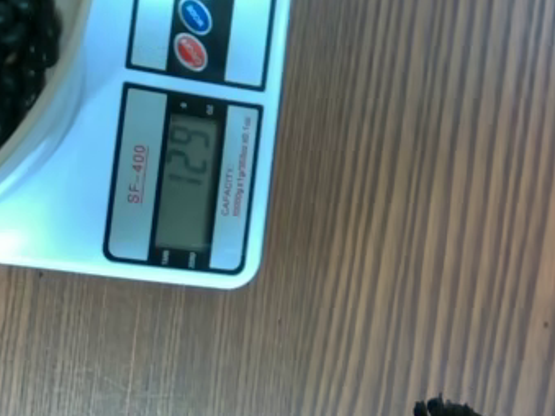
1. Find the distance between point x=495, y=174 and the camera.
0.249 metres
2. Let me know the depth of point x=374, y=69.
0.240 metres
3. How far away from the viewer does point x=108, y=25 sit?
0.194 metres
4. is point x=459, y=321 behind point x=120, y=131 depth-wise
yes
